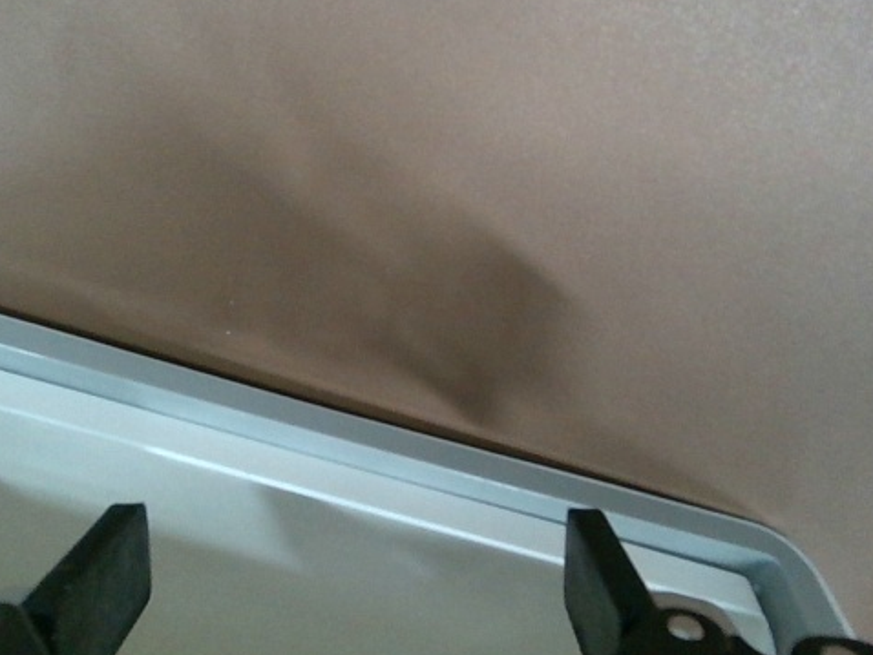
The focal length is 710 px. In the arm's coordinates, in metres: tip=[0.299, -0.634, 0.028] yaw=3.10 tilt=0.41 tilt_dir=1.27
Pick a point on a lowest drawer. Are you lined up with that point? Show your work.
Lowest drawer: pixel (362, 464)
Spot straight below the gripper: (365, 509)
Gap right in the image ≈ -0.002 m
Gap up in the image ≈ 0.004 m
Image right, in the arm's axes = (cos(yaw), sin(yaw)) = (cos(3.10), sin(3.10)) = (-0.999, 0.042)
Image up, in the arm's axes = (-sin(yaw), cos(yaw)) = (-0.042, -0.999)
Move = gap right × image right + gap up × image up = -0.002 × (-0.999, 0.042) + 0.004 × (-0.042, -0.999) = (0.002, -0.004) m
Goal = tip + move = (0.299, -0.634) + (0.002, -0.004) = (0.301, -0.638) m
Length of the move = √(0.002² + (-0.004)²) = 0.004 m
Lined up (within 0.02 m)? 0.004 < 0.02, so yes
